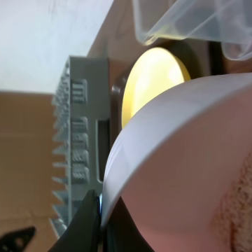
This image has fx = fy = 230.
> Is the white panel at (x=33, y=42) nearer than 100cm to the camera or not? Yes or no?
yes
